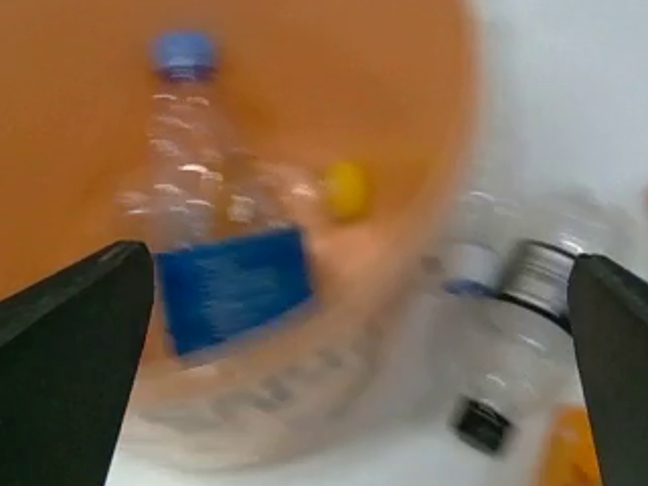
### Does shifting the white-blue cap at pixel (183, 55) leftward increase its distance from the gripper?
Yep

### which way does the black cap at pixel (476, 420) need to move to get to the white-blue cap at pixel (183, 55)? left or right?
Left

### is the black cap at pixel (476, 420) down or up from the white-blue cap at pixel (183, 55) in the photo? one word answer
Down

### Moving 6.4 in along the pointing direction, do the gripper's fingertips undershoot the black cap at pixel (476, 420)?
Nope

